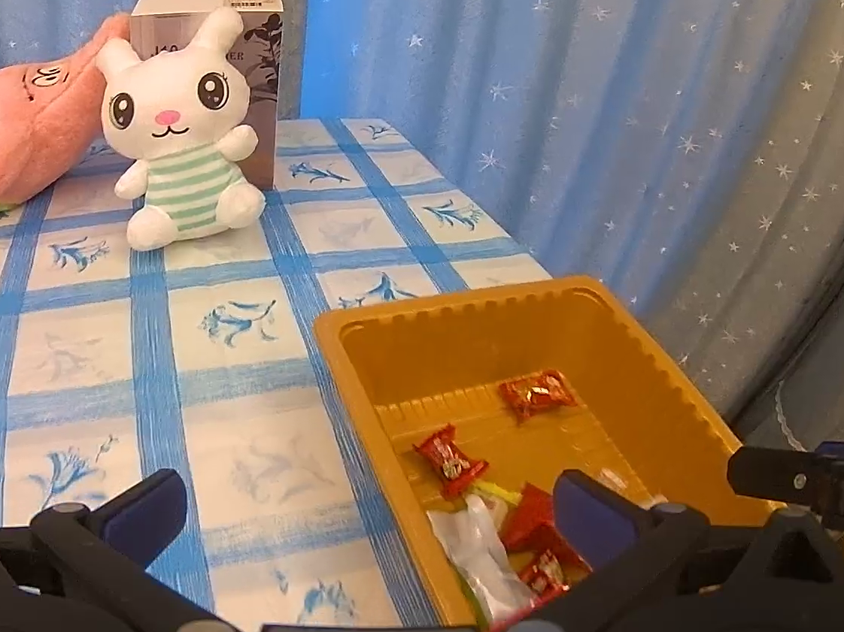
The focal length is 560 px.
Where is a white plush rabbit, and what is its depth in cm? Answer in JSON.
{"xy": [174, 109], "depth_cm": 38.4}
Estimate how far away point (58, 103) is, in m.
0.422
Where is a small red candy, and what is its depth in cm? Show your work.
Pixel: (459, 472)
Edges: (433, 433), (469, 485)
Span in the image = sqrt((469 - 433)^2 + (485 - 433)^2) = 63 px
True span: about 3.7 cm
Distance from the camera = focal length * true span / span in the image = 560 * 3.7 / 63 = 32.9 cm
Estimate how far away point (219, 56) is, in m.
0.397
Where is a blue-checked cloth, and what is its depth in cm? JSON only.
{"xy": [45, 363], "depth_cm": 33.8}
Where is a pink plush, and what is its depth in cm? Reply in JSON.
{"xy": [28, 122], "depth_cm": 41.1}
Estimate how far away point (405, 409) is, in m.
0.358
